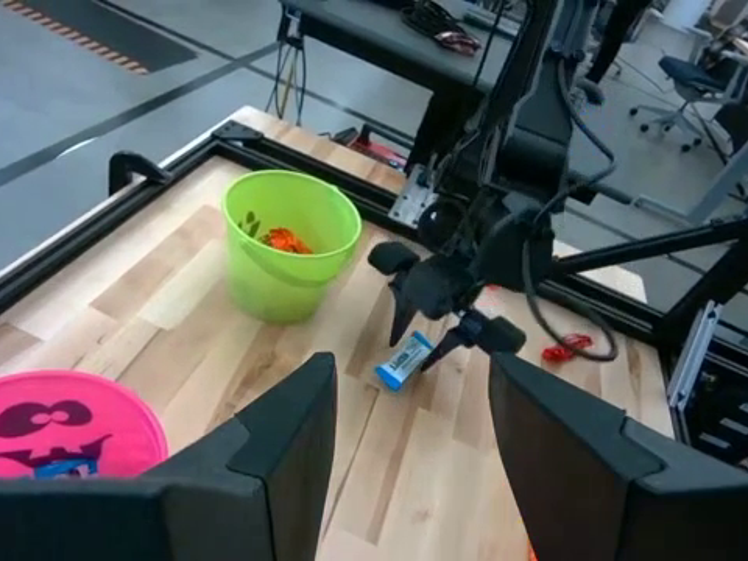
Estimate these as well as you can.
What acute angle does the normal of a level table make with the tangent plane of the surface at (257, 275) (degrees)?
Around 9°.
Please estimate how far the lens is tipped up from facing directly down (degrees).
Around 49°.
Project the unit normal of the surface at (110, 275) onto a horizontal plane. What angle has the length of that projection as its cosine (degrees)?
Around 90°.
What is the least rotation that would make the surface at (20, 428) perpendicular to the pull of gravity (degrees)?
Around 82°.
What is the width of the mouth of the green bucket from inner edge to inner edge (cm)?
Around 14.1 cm.
